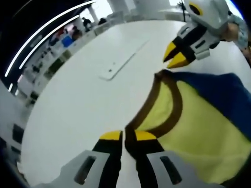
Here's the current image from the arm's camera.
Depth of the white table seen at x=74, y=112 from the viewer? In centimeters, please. 21.2 cm from the camera.
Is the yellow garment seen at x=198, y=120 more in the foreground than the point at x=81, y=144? Yep
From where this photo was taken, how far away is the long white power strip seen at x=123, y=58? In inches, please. Estimated at 10.8 in.
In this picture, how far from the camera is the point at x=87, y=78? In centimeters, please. 27.9 cm.
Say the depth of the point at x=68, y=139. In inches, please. I'd estimate 6.5 in.
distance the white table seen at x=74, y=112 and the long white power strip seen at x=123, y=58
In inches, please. ~8.9 in
